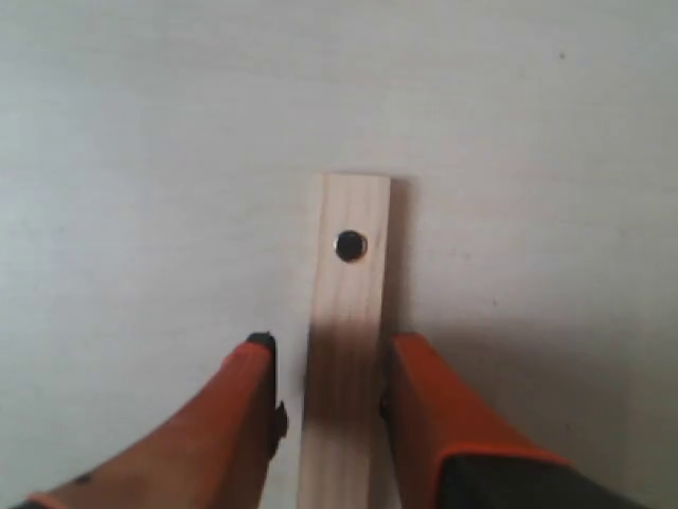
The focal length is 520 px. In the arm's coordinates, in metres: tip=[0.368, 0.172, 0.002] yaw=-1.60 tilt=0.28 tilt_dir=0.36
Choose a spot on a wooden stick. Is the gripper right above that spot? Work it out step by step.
Wooden stick: pixel (340, 405)
Where the gripper would land: (335, 370)
Offset right in the picture ≈ 0.001 m
Offset up in the picture ≈ -0.008 m
Picture right, in the arm's axes = (cos(yaw), sin(yaw)) = (cos(-1.60), sin(-1.60)) = (-0.029, -1.000)
Picture up, in the arm's axes = (-sin(yaw), cos(yaw)) = (1.000, -0.029)
Move = offset right × picture right + offset up × picture up = 0.001 × (-0.029, -1.000) + (-0.008) × (1.000, -0.029) = (-0.008, -0.001) m
Target = tip + move = (0.368, 0.172) + (-0.008, -0.001) = (0.360, 0.171) m
Distance to move = √((-0.008)² + (-0.001)²) = 0.008 m
Lined up (within 0.02 m)? 0.008 < 0.02, so yes
